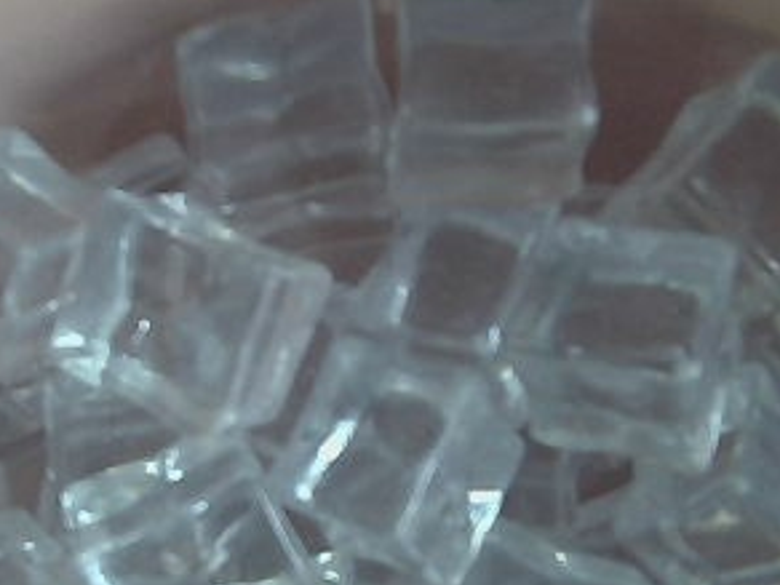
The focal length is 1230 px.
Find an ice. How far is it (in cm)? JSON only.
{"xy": [495, 12], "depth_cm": 13.6}
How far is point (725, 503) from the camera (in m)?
0.151
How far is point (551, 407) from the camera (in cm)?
14.7
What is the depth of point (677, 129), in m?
0.149
